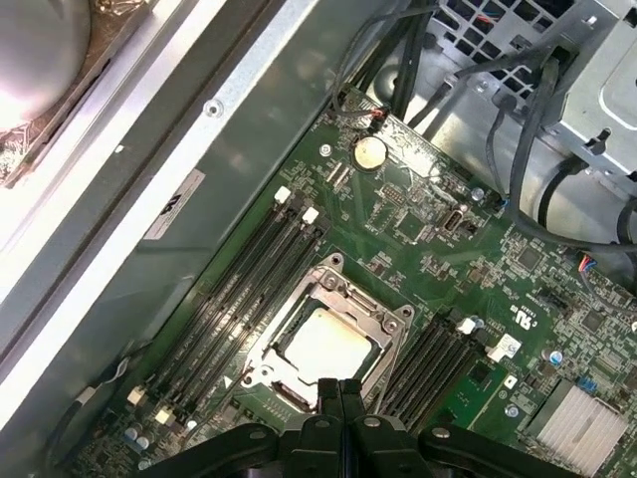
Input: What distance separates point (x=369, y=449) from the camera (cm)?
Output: 9.7 centimeters.
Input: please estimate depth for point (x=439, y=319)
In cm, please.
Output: 24.5 centimeters.
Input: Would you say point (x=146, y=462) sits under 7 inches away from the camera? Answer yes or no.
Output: No.
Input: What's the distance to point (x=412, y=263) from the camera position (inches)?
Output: 9.9 inches.
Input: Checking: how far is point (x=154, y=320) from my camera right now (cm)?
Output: 23.9 centimeters.
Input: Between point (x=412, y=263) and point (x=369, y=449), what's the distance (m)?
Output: 0.166 meters.
